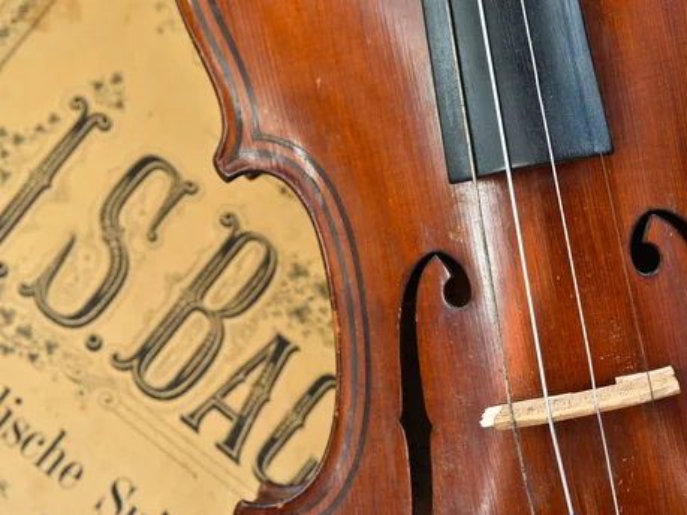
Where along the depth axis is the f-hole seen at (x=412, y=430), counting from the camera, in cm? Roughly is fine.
Looking through the camera, the f-hole seen at (x=412, y=430) is about 29 centimeters away.
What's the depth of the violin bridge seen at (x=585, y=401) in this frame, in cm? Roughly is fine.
The camera sees the violin bridge seen at (x=585, y=401) at a depth of 27 centimeters.
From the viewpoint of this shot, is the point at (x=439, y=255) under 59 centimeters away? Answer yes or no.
Yes
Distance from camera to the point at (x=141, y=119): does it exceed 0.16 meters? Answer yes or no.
Yes
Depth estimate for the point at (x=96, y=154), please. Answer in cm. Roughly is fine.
From where the picture was taken, the point at (x=96, y=154) is about 37 centimeters away.
